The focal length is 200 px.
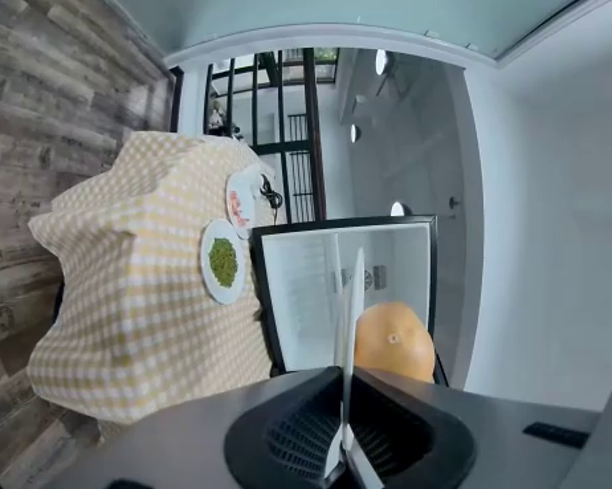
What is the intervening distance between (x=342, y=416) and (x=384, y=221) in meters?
0.44

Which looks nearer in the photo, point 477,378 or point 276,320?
point 276,320

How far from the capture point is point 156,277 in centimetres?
21.1

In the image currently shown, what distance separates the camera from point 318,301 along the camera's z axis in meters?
0.58

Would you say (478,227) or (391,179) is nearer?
(478,227)

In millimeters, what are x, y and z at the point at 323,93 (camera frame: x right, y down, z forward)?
(197, -2388, 2809)

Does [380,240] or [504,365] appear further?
[504,365]

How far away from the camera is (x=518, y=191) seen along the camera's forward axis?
110.1 cm

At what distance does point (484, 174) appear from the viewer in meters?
1.10

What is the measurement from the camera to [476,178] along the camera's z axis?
3.778 feet

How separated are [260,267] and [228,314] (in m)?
0.15

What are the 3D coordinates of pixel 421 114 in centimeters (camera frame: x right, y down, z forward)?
(120.7, -148.6, 180.3)

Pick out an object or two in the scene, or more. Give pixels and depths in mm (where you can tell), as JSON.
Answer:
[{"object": "bun", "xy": [395, 341], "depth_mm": 110}, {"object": "plate", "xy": [351, 312]}]

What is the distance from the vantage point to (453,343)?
1447 mm

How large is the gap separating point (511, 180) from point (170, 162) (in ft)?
6.79

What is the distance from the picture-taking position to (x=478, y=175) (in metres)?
1.12

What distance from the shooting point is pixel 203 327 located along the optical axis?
27.9cm

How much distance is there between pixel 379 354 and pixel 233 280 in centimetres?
34.7
